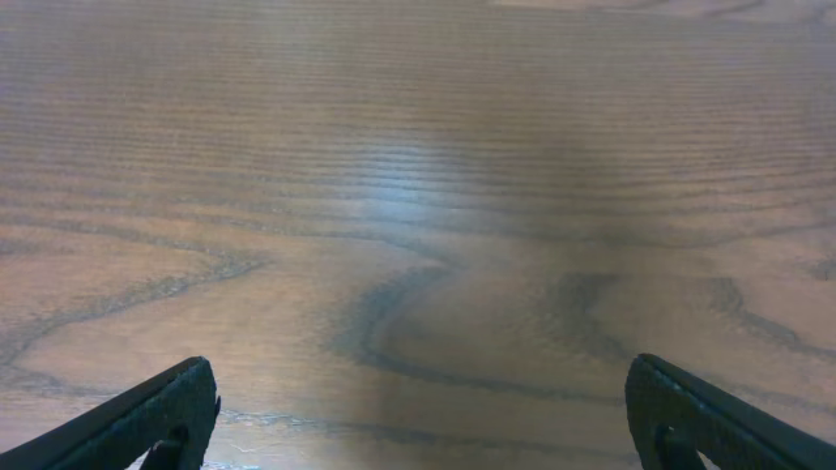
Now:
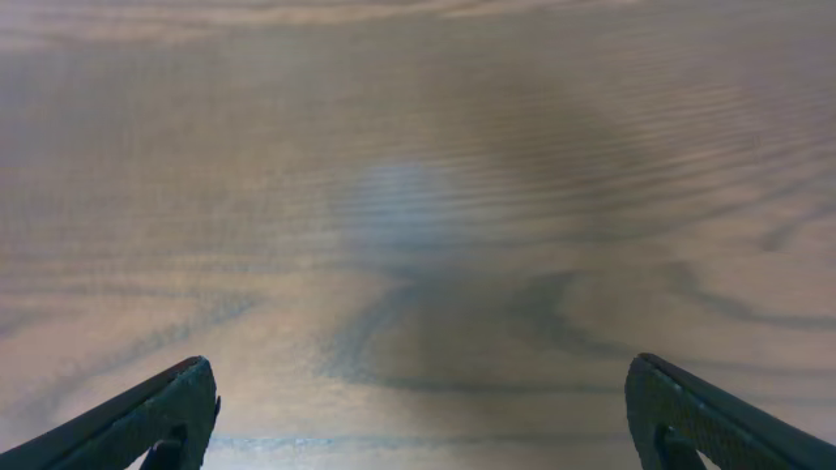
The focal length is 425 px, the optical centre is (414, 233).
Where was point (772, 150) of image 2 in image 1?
[829, 176]
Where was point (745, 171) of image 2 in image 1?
[798, 194]
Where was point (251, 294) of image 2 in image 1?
[260, 255]
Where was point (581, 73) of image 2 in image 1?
[632, 75]
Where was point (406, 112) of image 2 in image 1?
[447, 91]
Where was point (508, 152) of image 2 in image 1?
[551, 143]
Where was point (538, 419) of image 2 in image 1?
[562, 429]
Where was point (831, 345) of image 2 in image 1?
out of view
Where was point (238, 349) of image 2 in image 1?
[239, 312]
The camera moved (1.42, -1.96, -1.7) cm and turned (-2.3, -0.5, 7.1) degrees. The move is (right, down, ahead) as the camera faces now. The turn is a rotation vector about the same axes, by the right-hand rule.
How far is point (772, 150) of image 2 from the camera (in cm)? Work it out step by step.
In image 1: (829, 176)
Lens distortion: small
Without the rotation = (829, 176) rotated by (2.3, 0.5, -7.1) degrees = (828, 106)
Parallax in x = 828 - 772 = 56 px
Pixels from centre = 828 - 414 = 414 px
Depth = (focal length × move right - pixels from centre × move ahead) / parallax = (425 × 1.42 - 414 × (-1.7)) / 56 = (603.5 - (-703.8)) / 56 = 1307.3 / 56 = 23.3 cm
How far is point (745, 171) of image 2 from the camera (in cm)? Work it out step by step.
In image 1: (798, 194)
Lens distortion: small
Without the rotation = (798, 194) rotated by (2.3, 0.5, -7.1) degrees = (798, 128)
Parallax in x = 798 - 745 = 53 px
Pixels from centre = 798 - 414 = 384 px
Depth = (focal length × move right - pixels from centre × move ahead) / parallax = (425 × 1.42 - 384 × (-1.7)) / 53 = (603.5 - (-652.8)) / 53 = 1256.3 / 53 = 23.7 cm
